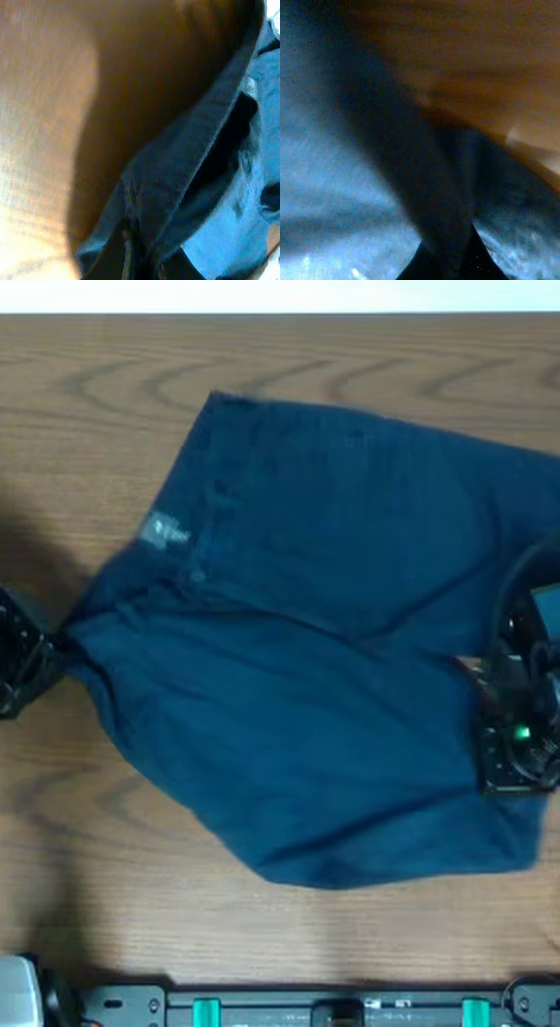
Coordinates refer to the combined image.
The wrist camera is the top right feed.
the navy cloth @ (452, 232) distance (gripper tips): 2 cm
